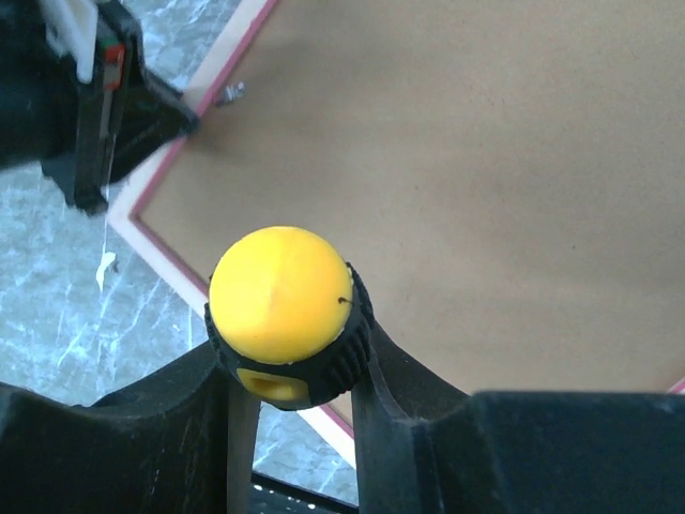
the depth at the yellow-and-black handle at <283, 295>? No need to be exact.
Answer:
0.08 meters
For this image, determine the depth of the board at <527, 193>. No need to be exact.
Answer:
0.25 meters
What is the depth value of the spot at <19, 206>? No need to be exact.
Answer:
0.36 meters
